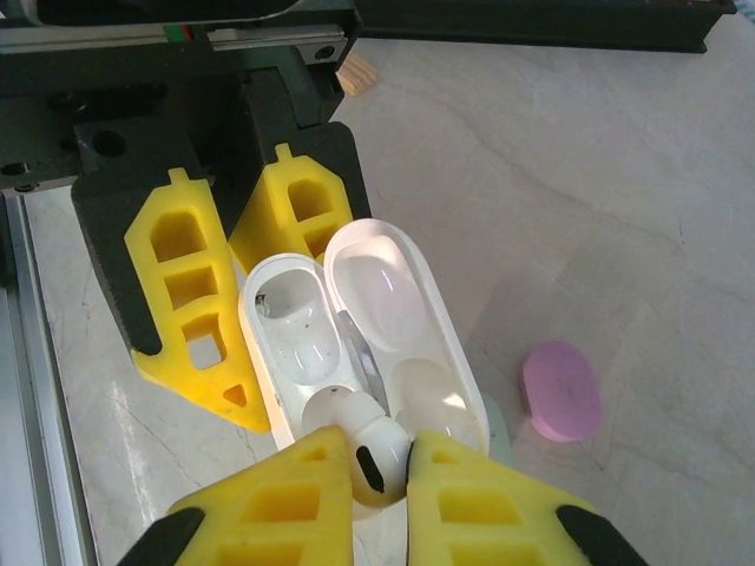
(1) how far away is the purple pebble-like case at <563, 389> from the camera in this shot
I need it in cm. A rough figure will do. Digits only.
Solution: 27
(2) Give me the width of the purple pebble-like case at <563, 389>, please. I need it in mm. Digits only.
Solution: 43
